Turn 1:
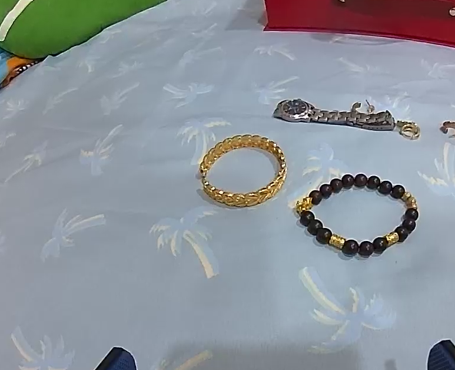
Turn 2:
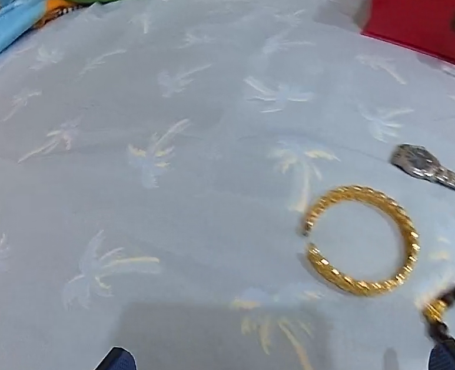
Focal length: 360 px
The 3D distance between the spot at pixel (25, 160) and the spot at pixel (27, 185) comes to 29 mm.
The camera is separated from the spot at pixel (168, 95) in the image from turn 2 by 265 mm.
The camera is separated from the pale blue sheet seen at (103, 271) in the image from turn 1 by 203 mm.
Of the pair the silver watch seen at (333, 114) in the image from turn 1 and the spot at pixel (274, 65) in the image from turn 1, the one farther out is the spot at pixel (274, 65) in the image from turn 1.
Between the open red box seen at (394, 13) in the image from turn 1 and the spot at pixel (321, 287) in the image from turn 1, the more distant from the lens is the open red box seen at (394, 13) in the image from turn 1.
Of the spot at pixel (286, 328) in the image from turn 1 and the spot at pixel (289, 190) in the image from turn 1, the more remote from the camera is the spot at pixel (289, 190) in the image from turn 1.
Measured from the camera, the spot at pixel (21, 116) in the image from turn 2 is 273 mm away.
